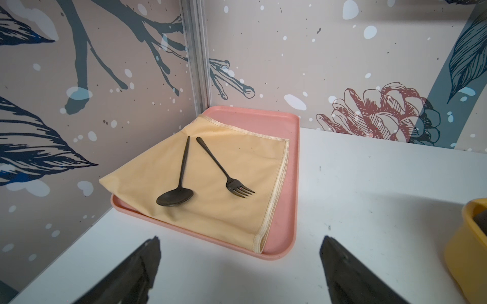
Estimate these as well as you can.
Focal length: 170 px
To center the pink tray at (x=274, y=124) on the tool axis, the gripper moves 91 mm to the right and 62 mm down.
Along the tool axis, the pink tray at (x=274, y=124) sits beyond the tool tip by 371 mm.
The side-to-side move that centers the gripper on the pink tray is 91 mm to the right.
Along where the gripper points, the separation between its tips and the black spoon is 131 mm.
